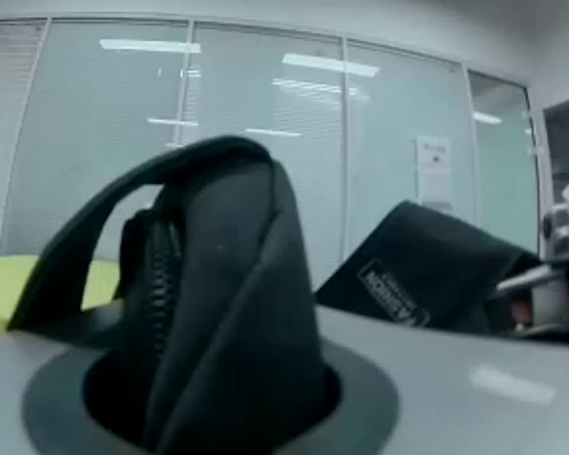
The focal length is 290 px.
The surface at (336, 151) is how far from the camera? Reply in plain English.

6.4 feet or so.

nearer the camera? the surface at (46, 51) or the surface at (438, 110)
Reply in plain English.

Pretty sure it's the surface at (46, 51).

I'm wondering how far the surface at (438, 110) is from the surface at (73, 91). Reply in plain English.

Close to 8.8 feet.

